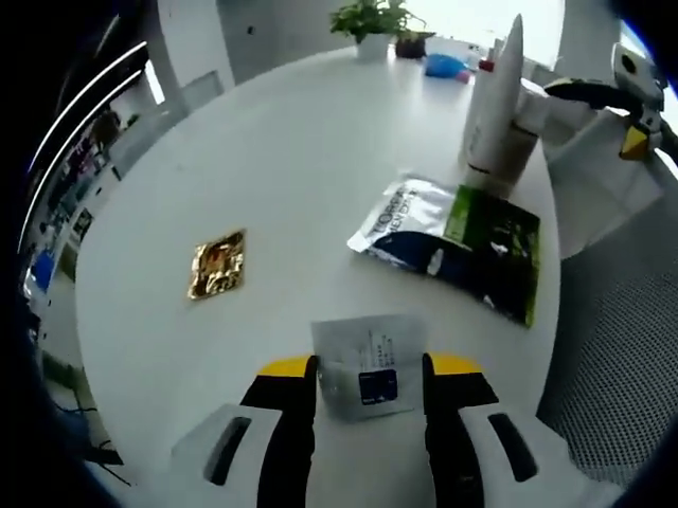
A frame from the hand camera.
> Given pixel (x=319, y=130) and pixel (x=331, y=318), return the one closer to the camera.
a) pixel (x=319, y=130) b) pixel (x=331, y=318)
b
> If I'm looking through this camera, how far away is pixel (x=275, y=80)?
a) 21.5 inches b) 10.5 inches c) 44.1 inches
a
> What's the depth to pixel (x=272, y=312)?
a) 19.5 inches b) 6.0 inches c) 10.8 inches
b
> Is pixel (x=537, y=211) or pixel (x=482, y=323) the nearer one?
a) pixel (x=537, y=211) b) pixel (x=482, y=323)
b
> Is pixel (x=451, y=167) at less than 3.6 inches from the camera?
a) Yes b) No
b
